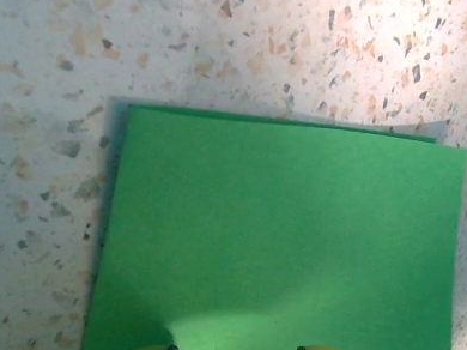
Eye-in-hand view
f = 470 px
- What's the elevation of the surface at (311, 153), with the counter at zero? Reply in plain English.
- Measured up from the counter, the surface at (311, 153) is at 0cm.
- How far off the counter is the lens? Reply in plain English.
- The lens's height over the counter is 6cm.
